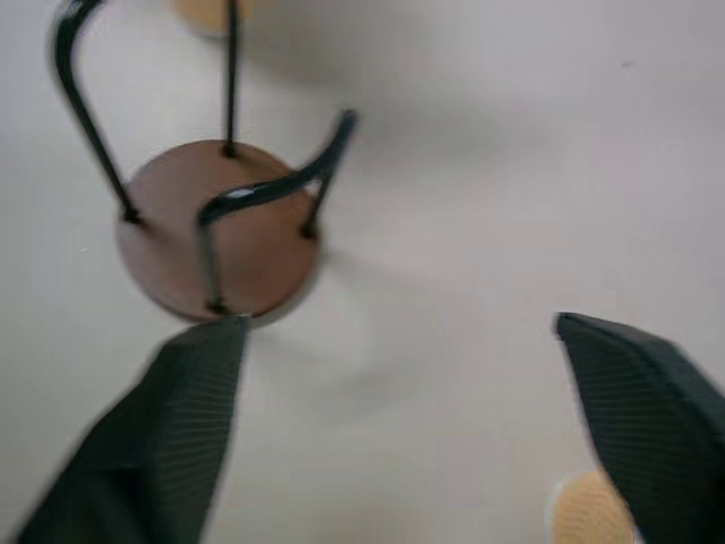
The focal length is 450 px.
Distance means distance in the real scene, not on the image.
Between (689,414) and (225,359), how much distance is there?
0.08 metres

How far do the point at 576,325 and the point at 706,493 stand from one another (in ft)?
0.13

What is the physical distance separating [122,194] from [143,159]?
56 mm

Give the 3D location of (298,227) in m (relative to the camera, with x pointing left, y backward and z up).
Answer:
(0.032, -0.249, 0.025)

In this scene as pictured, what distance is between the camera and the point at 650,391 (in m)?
0.07

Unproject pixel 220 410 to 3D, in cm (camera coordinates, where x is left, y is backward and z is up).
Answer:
(2.5, -8.2, -2.6)

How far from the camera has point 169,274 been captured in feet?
0.73

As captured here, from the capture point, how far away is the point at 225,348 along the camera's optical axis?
8.7cm

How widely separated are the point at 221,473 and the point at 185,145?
0.673 ft

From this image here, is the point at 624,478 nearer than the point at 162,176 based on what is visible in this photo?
Yes

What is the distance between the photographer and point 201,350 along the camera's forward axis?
7.5 cm

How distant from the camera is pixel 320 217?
259 mm

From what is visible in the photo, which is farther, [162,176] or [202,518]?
[162,176]

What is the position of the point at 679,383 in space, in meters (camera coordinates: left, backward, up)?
(-0.049, -0.067, -0.017)

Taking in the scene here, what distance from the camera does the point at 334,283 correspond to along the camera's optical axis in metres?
0.25

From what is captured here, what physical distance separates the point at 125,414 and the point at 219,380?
0.070ft

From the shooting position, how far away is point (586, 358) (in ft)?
0.30

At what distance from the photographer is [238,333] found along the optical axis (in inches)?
3.79

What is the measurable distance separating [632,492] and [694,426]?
0.067 ft

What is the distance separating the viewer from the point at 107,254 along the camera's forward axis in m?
0.22
